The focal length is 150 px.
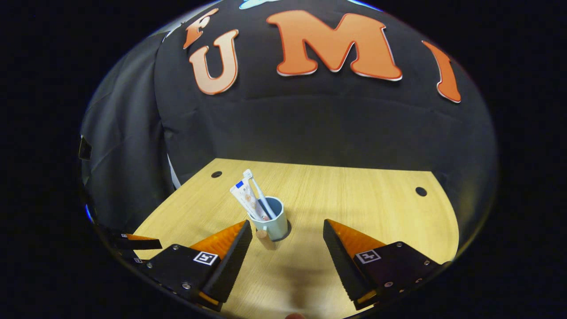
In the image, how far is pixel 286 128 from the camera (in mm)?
486

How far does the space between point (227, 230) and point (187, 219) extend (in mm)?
415

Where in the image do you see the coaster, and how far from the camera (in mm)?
[289, 230], 313 mm

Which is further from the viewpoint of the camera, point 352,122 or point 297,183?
point 297,183

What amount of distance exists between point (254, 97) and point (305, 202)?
16.77 inches

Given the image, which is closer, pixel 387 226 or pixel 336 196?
pixel 387 226

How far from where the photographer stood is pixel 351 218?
1.036 feet

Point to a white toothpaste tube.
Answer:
[245, 198]

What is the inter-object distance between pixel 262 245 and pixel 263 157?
420mm

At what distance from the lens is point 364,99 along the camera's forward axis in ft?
1.075

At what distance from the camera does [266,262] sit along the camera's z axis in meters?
0.241

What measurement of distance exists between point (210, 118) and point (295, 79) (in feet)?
1.385

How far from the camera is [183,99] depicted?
19.96 inches

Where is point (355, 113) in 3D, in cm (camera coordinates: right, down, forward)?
(21.6, -17.2, 37.2)

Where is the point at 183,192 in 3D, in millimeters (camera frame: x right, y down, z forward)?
(-461, 152, 518)

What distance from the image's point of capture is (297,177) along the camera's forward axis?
521 millimetres

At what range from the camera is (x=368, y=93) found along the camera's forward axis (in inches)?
12.19

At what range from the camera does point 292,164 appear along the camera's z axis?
1.962ft

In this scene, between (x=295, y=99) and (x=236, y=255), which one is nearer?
(x=236, y=255)
